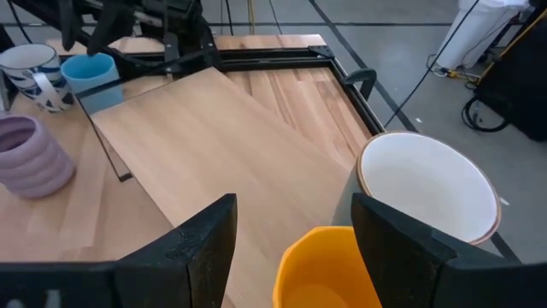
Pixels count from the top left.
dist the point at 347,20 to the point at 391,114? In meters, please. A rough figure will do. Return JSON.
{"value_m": 1.62}

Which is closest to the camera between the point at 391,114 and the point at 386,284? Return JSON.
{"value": "point at 386,284"}

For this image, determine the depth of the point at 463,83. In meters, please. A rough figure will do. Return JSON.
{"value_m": 2.45}

